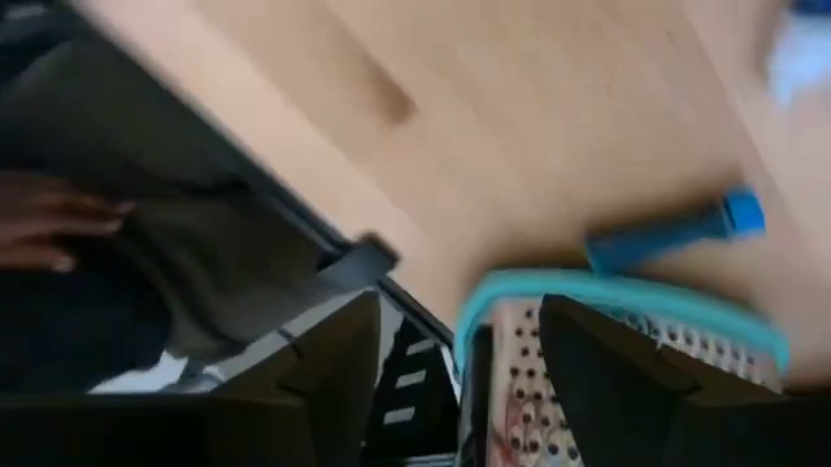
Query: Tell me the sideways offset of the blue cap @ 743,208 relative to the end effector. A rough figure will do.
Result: 12 centimetres right
